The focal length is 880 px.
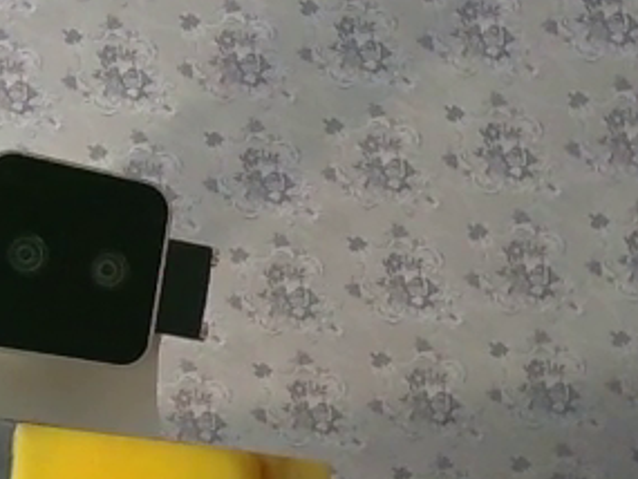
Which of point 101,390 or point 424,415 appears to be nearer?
point 101,390

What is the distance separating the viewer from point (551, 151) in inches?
26.02

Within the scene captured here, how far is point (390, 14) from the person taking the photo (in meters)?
0.658

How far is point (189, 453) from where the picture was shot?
105mm

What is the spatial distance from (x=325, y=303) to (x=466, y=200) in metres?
0.126

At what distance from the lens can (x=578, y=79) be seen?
663 millimetres

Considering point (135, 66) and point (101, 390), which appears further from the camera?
point (135, 66)

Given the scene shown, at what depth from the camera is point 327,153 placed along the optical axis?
65.4 cm

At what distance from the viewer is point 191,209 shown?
64.9cm

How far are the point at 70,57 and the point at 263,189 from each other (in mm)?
174

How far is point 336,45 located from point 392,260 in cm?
16.1

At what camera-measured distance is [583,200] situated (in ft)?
2.169

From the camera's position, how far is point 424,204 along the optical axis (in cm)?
65.6

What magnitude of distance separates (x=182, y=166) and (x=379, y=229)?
15.2cm

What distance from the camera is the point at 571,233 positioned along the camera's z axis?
26.00 inches

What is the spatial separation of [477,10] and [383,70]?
7.8 cm

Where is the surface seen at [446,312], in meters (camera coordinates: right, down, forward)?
(0.092, 0.055, 0.655)

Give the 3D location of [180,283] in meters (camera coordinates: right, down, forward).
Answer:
(-0.032, 0.010, 0.201)

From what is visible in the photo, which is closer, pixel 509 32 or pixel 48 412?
pixel 48 412

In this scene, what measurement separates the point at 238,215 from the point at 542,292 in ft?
0.750

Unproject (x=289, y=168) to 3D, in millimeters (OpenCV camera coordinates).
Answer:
(-23, -51, 652)
